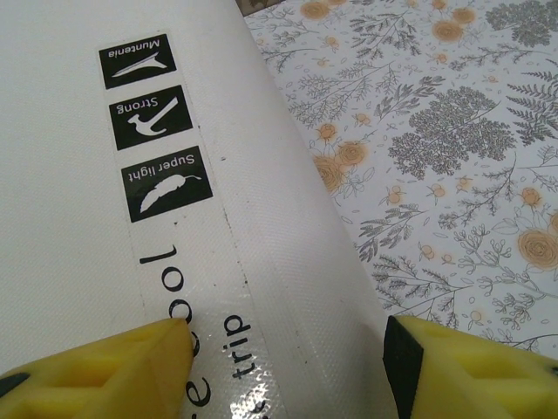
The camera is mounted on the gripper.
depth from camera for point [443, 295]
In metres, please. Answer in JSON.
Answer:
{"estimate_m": 0.305}
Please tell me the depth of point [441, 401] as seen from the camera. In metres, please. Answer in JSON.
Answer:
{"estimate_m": 0.063}
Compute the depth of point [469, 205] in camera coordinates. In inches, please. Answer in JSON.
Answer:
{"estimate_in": 13.5}
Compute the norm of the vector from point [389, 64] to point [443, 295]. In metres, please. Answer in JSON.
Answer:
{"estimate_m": 0.288}
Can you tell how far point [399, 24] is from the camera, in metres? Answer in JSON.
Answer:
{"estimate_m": 0.457}
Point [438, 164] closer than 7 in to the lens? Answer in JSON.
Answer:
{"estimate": false}
